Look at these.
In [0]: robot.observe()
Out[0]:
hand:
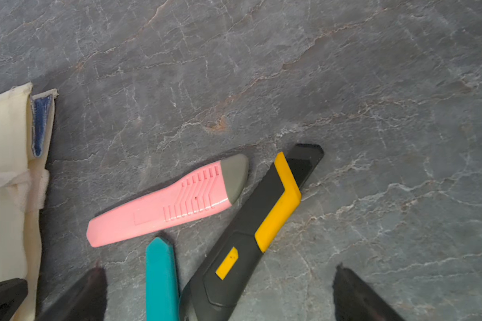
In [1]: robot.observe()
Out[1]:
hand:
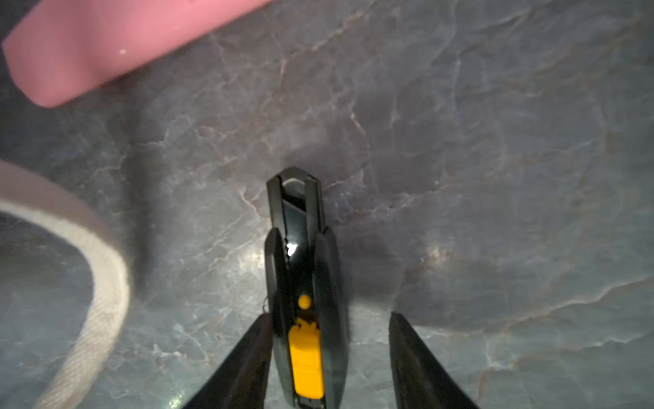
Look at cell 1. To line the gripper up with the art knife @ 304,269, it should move 1.0 centimeters left and 2.5 centimeters up.
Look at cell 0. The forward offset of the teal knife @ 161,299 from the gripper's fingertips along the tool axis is 6.3 centimeters.
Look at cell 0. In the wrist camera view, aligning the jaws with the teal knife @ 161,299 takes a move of 4.2 centimeters left and 10.1 centimeters down.
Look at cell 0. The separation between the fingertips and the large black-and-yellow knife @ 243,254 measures 8.7 centimeters.
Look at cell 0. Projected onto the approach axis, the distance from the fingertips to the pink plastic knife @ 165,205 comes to 10.2 centimeters.
